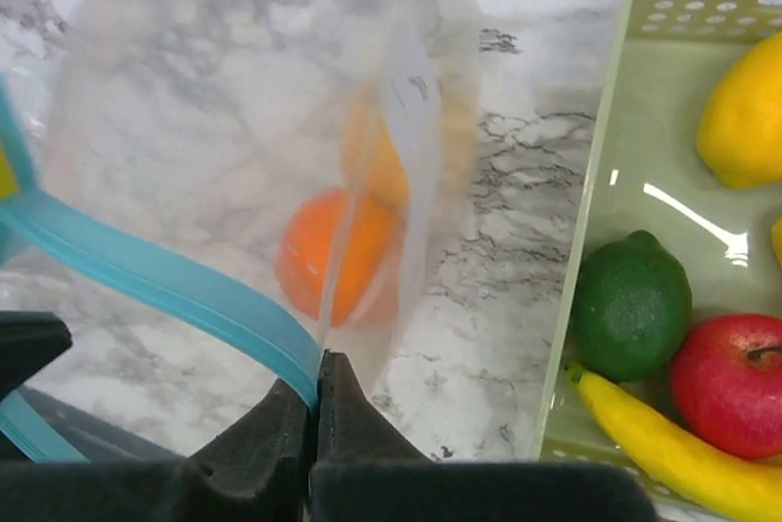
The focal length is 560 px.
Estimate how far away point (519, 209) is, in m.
0.380
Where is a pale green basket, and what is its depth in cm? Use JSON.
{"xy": [691, 13], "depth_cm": 29.8}
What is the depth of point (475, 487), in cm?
3.2
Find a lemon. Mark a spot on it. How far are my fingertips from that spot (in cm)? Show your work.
Where the fingertips would meet: at (325, 364), depth ≈ 14.9 cm
Lemon: at (748, 124), depth ≈ 28.9 cm
Forward = object depth − fingertip depth = 28.9 − 14.9 = 14.0 cm
Right of the fingertips ≈ 21.7 cm
Down from the fingertips ≈ -10.7 cm
Total distance = √(forward² + right² + down²) = √(14.0² + 21.7² + (-10.7)²) = 28.0 cm
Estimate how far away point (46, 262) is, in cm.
50.5
